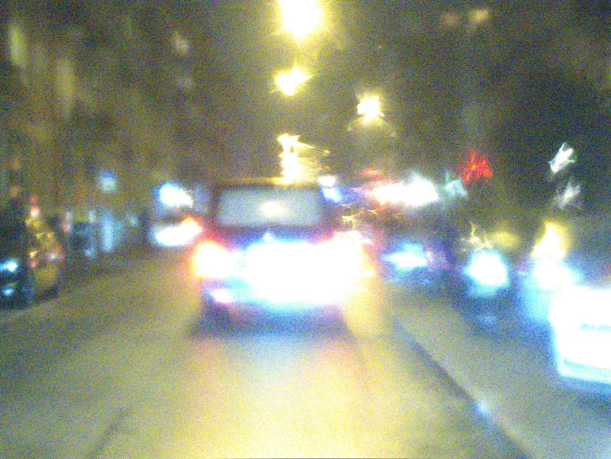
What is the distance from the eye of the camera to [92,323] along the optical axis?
1800cm

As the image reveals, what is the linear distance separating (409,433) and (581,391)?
1393mm

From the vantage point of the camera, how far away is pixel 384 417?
10.1 m

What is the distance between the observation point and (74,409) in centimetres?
1030

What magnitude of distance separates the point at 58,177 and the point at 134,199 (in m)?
19.1

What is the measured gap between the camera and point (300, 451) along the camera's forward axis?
8436 millimetres

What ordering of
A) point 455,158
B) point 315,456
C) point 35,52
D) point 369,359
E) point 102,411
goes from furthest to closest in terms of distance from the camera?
point 455,158 > point 35,52 > point 369,359 > point 102,411 > point 315,456

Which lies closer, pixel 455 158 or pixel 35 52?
pixel 35 52

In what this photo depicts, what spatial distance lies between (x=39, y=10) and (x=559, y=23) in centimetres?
2672

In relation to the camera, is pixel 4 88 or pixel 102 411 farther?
pixel 4 88

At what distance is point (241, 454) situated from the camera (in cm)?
839

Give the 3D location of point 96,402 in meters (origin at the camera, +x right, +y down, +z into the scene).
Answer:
(-1.72, 1.41, 10.79)

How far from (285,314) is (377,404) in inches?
257

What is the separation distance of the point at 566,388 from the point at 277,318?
7486 millimetres

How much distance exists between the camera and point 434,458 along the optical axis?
8.21m

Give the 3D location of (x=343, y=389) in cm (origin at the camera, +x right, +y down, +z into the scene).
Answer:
(31, 131, 1077)

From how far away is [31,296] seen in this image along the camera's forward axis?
20126 millimetres

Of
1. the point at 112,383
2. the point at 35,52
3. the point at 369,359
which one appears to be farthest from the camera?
the point at 35,52

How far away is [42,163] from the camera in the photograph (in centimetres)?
4115

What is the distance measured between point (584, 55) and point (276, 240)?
1593 inches

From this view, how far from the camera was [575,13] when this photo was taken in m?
56.3

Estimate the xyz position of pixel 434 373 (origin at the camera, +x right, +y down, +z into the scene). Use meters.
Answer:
(1.22, 1.34, 12.30)

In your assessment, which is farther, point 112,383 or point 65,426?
point 112,383
